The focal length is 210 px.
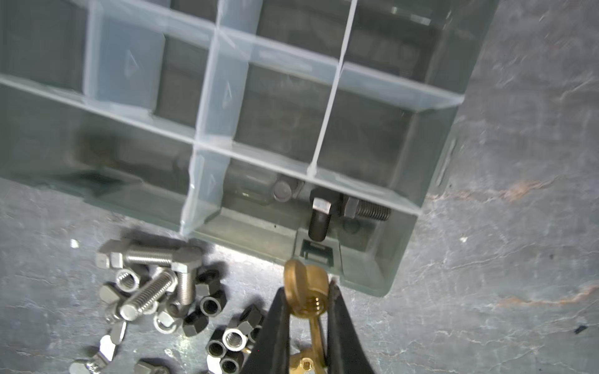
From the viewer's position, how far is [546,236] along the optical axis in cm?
18.7

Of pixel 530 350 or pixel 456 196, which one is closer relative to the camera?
pixel 456 196

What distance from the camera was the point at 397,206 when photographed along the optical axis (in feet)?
0.423

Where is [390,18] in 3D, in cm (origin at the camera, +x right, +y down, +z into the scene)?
(6.4, -11.6, 16.3)

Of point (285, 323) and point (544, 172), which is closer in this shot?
point (285, 323)

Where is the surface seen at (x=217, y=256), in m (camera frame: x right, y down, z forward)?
(-0.088, 0.070, 0.208)

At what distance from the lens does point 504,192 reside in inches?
7.20

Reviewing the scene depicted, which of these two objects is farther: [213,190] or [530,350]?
[530,350]

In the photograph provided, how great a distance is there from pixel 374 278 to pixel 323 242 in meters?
0.048

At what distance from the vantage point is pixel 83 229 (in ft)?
0.694

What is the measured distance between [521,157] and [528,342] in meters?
0.172

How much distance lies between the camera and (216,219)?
18.0 cm

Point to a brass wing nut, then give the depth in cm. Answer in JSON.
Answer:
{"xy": [301, 275], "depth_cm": 9.3}

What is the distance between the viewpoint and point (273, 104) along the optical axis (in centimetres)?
17.8

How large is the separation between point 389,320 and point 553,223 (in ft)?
0.541

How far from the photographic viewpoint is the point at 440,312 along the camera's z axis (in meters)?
0.204

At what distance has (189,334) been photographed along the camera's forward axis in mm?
200

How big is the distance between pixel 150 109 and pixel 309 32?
145 mm
